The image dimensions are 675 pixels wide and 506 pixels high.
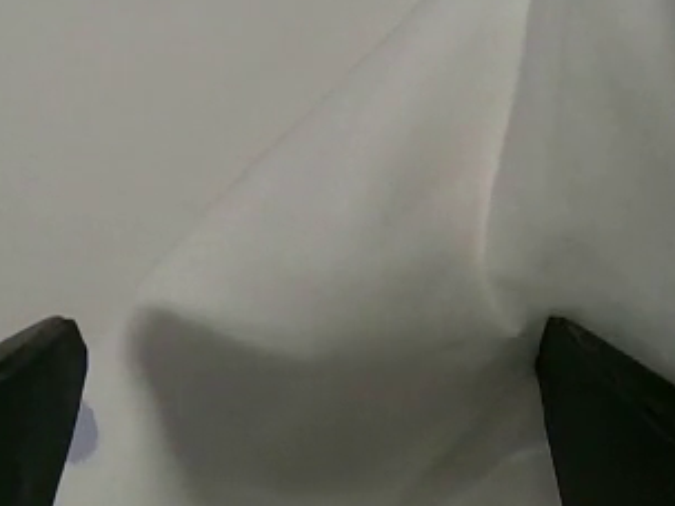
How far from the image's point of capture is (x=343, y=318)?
0.162 m

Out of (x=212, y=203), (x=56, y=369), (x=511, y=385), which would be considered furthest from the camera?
(x=212, y=203)

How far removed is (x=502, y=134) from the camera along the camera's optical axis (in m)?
0.150

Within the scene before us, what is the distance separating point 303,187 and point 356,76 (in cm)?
2.3

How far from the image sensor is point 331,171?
161 millimetres

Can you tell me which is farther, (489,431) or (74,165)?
(74,165)

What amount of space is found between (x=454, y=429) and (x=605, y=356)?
0.153 ft

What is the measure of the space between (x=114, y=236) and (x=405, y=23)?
0.301ft

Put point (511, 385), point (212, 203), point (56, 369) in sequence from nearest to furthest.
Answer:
point (56, 369), point (511, 385), point (212, 203)

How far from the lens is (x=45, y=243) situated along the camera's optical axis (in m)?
0.222

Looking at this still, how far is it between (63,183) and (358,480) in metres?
0.103

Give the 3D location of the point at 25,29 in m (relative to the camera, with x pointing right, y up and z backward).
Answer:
(-0.076, 0.055, -0.213)

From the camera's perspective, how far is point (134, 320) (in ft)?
0.638

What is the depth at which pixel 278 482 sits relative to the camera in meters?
0.186

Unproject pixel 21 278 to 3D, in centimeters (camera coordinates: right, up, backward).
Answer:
(-8.3, -0.7, -23.0)

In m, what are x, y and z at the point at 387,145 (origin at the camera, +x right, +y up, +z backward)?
(0.009, 0.019, -0.156)

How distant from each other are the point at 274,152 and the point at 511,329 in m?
0.057

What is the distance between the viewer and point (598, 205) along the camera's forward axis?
0.138m

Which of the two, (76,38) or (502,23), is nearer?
(502,23)

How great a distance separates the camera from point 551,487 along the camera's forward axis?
155 mm

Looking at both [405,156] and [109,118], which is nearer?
[405,156]

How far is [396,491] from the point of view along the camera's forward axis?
0.568 feet

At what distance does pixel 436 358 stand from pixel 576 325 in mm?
29
